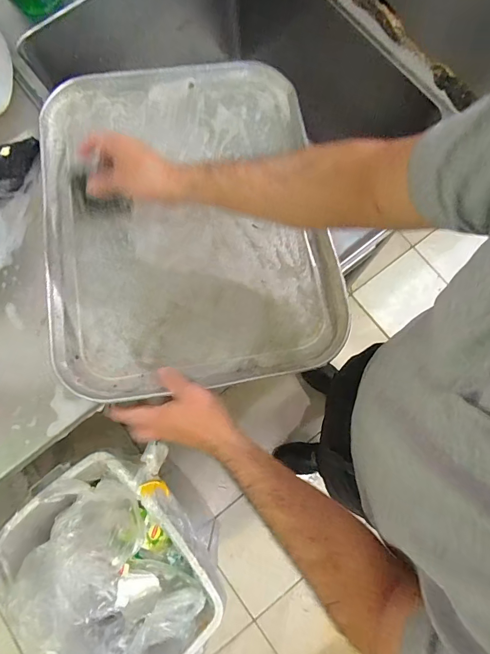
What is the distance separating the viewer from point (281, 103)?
0.567 m

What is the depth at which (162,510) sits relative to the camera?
744mm

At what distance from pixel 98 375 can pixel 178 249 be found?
0.190 metres

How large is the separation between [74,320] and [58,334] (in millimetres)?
25

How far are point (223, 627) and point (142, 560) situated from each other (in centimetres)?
58.9

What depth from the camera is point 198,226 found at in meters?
0.531

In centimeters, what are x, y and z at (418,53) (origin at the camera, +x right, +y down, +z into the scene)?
(25.0, -39.5, 56.0)

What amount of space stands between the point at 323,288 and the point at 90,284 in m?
0.295

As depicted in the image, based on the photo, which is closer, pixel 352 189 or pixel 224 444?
pixel 352 189

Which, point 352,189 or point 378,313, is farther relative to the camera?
point 378,313

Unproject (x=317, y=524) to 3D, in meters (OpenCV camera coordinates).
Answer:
(0.066, 0.180, 0.354)

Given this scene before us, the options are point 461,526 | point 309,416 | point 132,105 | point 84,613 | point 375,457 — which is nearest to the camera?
point 461,526

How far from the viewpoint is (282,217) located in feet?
1.338

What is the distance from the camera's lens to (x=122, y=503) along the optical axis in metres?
0.768

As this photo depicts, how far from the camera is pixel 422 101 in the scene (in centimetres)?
58.7

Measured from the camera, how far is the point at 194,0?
76.3cm

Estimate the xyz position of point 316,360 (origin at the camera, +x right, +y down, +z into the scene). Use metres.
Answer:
(0.086, 0.040, 0.467)

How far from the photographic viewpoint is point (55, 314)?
1.569 feet

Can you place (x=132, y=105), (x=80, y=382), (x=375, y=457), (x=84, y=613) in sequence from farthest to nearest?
(x=84, y=613) → (x=132, y=105) → (x=80, y=382) → (x=375, y=457)

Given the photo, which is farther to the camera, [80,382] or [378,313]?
[378,313]

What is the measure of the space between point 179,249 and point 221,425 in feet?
0.796

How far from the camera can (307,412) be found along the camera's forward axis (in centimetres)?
132.9

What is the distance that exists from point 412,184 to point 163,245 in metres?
0.321
